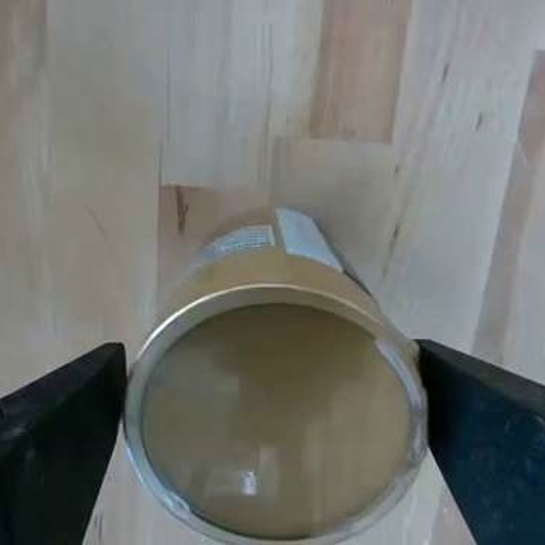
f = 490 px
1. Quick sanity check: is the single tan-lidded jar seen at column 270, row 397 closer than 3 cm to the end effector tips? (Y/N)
Y.
